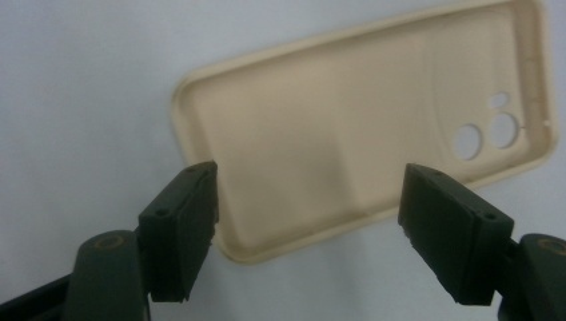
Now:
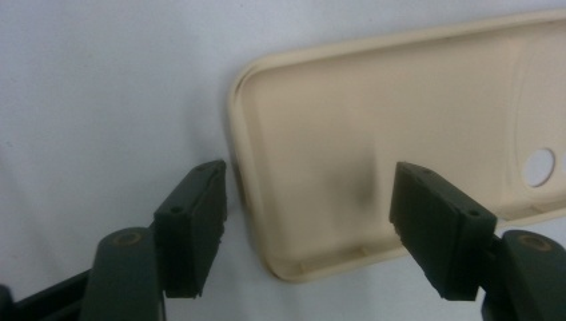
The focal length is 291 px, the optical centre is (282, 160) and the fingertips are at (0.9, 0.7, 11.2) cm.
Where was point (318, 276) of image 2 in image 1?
[269, 256]
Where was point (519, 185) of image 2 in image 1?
[452, 160]
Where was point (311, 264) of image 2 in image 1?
[264, 246]
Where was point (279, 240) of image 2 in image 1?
[232, 228]
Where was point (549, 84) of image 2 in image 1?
[457, 69]
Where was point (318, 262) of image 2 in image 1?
[270, 244]
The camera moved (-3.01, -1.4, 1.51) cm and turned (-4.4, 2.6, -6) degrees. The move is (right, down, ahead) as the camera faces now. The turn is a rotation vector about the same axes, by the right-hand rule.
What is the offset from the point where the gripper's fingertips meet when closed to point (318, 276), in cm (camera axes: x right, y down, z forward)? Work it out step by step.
Same point in image 1: (269, 256)
Lens distortion: small
Corrected for the turn = (269, 256) rotated by (4.4, -2.6, 6) degrees = (248, 230)
Shift in x = 248 - 318 = -70 px
Pixels from centre = 248 - 282 = -34 px
Depth = (focal length * move right - pixels from centre * move ahead) / shift = (291 * (-3.01) - (-34) * 1.51) / (-70) = (-875.91 - (-51.34)) / (-70) = -824.57 / (-70) = 11.8 cm
Right of the camera = (x - centre x) * depth / focal length = (318 - 282) * 11.8 / 291 = 1.5 cm
Down from the camera = (y - centre y) * depth / focal length = (276 - 160) * 11.8 / 291 = 4.7 cm
From the fingertips = (right, down, depth) - fingertips = (1.5, 4.7, 11.8) - (0.9, 0.7, 11.2) = (0.6, 4.0, 0.6) cm
Would the fingertips close on that exact spot? no
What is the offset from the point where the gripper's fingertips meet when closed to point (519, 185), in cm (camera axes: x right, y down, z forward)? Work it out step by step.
Same point in image 1: (452, 160)
Lens distortion: small
Corrected for the turn = (452, 160) rotated by (4.4, -2.6, 6) degrees = (435, 155)
Shift in x = 435 - 519 = -84 px
Pixels from centre = 435 - 282 = 153 px
Depth = (focal length * move right - pixels from centre * move ahead) / shift = (291 * (-3.01) - 153 * 1.51) / (-84) = (-875.91 - 231.03) / (-84) = -1106.94 / (-84) = 13.2 cm
Right of the camera ~ 10.9 cm
Down from the camera ~ 1.1 cm
From the fingertips = (right, down, depth) - fingertips = (10.9, 1.1, 13.2) - (0.9, 0.7, 11.2) = (10.0, 0.4, 2.0) cm
Would the fingertips close on that exact spot? no
